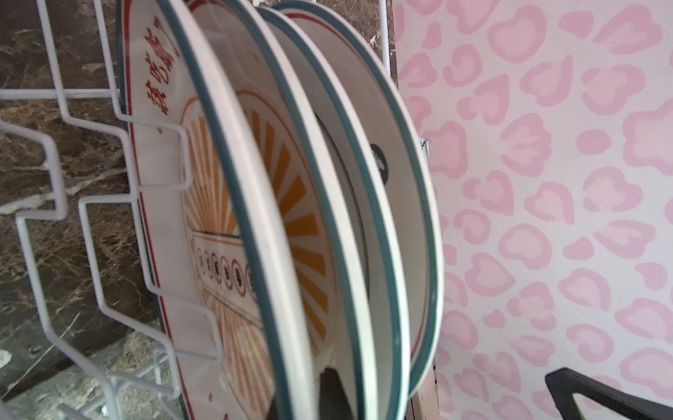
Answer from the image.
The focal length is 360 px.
How far away does point 630,87 sit from the point where this was shot in mm? Number only.

488

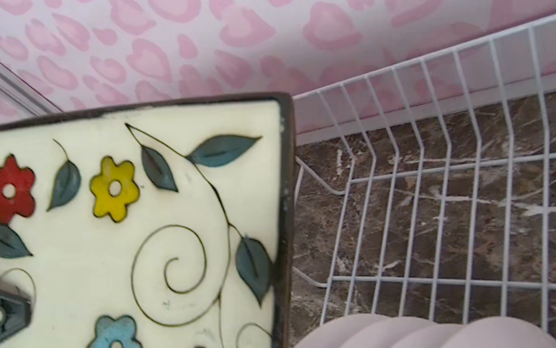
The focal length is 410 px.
How far away does point 185,250 sit from the point where this was shot in mm? Number only.

193

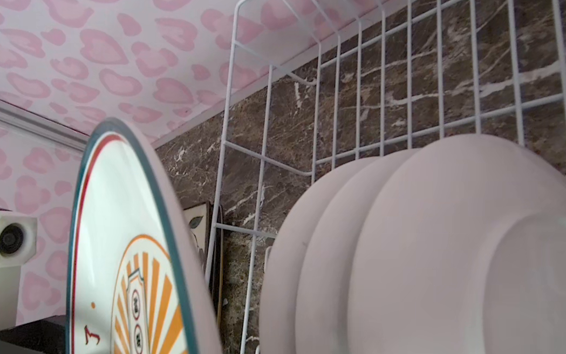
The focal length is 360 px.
How far away does point 313,112 sit from the point where this was shot in mm? Number only.

464

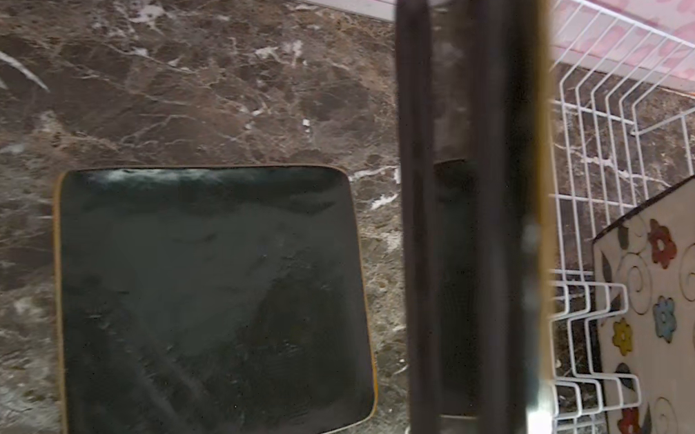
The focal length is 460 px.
How far away does point 135,250 sit from the point where this was shot in mm? Number only.

364

